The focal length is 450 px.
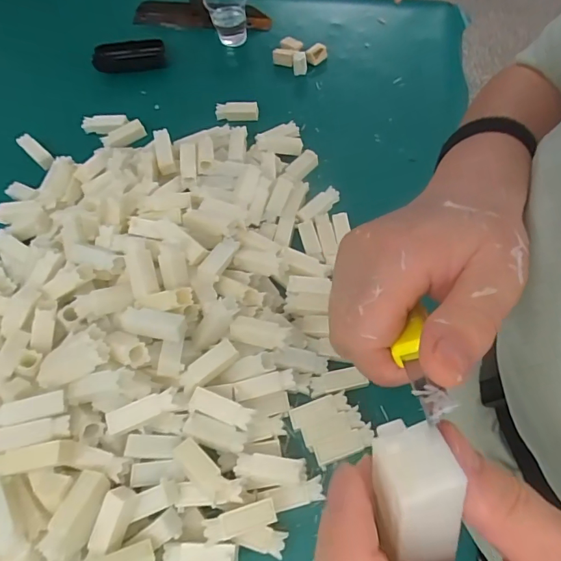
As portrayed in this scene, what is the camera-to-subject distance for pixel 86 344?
1.517 ft

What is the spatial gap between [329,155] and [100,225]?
0.309 m

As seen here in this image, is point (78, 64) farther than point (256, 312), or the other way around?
point (78, 64)

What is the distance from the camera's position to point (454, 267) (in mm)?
164

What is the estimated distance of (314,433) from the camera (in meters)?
0.458

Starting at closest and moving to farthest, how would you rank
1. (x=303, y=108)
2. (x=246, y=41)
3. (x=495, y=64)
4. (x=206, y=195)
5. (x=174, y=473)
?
(x=174, y=473) < (x=206, y=195) < (x=303, y=108) < (x=246, y=41) < (x=495, y=64)

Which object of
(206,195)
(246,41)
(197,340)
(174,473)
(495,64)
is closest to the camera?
(174,473)

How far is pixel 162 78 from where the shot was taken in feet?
2.363

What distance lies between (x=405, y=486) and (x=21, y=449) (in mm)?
407

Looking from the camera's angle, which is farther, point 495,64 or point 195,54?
point 495,64

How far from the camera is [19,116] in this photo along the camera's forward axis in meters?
0.710

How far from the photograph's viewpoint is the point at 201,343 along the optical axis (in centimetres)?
49.4

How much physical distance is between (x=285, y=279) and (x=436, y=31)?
1.714 ft

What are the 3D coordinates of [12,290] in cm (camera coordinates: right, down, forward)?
(-29.4, 0.7, 53.7)

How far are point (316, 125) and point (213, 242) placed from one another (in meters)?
0.251

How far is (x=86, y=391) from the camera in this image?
0.448 metres

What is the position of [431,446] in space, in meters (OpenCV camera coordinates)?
(0.042, 0.045, 0.125)

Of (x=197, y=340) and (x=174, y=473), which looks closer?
(x=174, y=473)

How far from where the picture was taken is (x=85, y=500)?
0.415 metres

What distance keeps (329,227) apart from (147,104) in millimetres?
366

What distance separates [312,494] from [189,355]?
18.1 cm

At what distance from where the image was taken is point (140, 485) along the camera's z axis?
1.457ft

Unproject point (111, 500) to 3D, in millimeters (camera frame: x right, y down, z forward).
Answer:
(-139, 183, 418)
